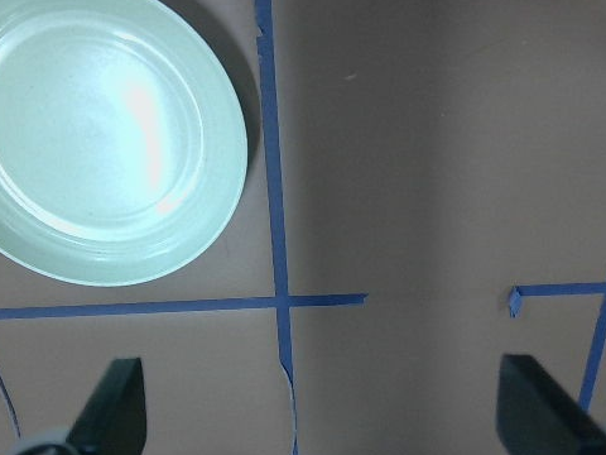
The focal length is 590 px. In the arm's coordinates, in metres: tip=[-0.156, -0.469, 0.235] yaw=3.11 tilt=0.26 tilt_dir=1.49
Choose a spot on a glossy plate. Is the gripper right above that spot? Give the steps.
Glossy plate: pixel (81, 116)
Where the gripper would land: (306, 120)
Gap right in the picture ≈ -0.138 m
Gap up in the picture ≈ 0.006 m
Picture right, in the arm's axes = (cos(yaw), sin(yaw)) = (cos(3.11), sin(3.11)) = (-1.000, 0.032)
Picture up, in the arm's axes = (-sin(yaw), cos(yaw)) = (-0.032, -1.000)
Move = gap right × picture right + gap up × picture up = -0.138 × (-1.000, 0.032) + 0.006 × (-0.032, -1.000) = (0.138, -0.010) m
New position = tip + move = (-0.156, -0.469) + (0.138, -0.010) = (-0.018, -0.479) m
Distance to move = √(0.138² + (-0.010)²) = 0.138 m
Lined up (within 0.02 m)? 0.138 ≥ 0.02, so no
